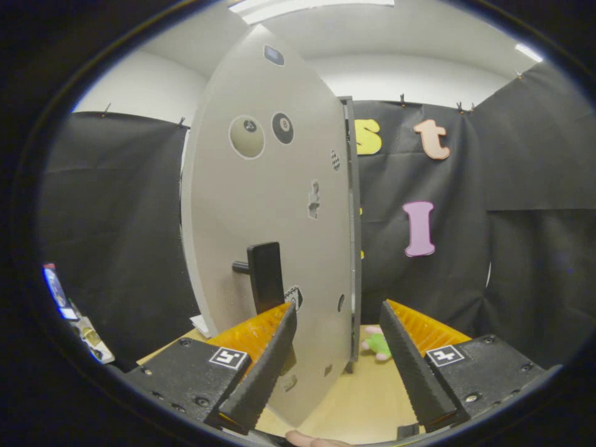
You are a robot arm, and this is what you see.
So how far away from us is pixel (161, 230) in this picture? ~1003 millimeters.
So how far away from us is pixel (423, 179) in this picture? ~799 millimeters.
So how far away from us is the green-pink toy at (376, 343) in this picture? ~605 millimeters.
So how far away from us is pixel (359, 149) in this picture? ~908 millimeters.
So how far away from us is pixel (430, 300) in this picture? ~811 millimeters.
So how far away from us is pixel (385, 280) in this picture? ~902 millimeters.
